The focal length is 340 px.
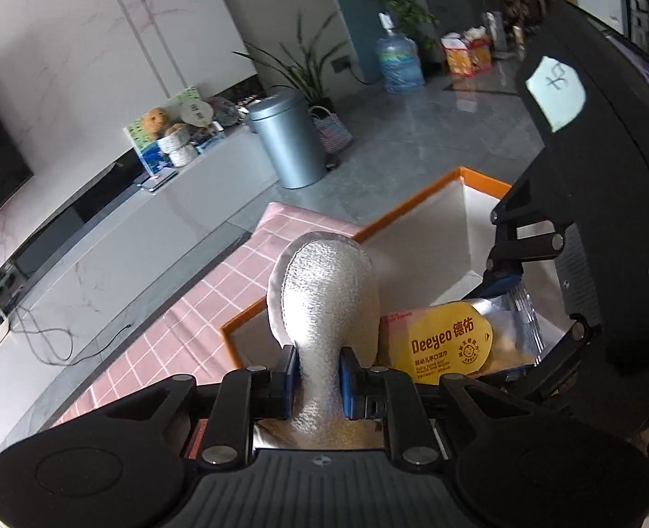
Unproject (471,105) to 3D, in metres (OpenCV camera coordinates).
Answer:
(0.801, -0.872, 1.605)

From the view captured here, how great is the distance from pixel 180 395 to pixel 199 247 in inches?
55.29

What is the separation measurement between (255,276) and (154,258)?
1.112 meters

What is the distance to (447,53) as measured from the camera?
2.022m

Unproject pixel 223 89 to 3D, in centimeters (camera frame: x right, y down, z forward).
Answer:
(-50.1, -87.2, 149.6)

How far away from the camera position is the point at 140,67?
119.4 centimetres

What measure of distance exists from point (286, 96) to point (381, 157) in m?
0.487

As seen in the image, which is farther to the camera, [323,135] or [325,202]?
[323,135]

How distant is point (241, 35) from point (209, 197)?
903 millimetres

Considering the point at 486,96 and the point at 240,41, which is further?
the point at 486,96

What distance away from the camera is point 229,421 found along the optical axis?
0.068 meters

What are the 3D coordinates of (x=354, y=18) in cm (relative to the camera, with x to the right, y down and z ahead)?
(19.7, -160.4, 180.4)

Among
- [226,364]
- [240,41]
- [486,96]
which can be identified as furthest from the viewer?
[486,96]

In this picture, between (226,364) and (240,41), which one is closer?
(226,364)

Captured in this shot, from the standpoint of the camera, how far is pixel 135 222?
1.200 meters

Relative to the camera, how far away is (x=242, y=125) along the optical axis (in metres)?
1.464

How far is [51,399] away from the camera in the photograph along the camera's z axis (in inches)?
39.02

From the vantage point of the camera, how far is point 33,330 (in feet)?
3.235

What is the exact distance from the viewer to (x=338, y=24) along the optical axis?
69.95 inches

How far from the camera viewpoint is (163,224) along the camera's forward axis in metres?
1.284

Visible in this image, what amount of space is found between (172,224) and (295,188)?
21.83 inches

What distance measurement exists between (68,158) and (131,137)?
312mm

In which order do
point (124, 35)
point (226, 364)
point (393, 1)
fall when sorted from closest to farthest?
point (226, 364) < point (124, 35) < point (393, 1)
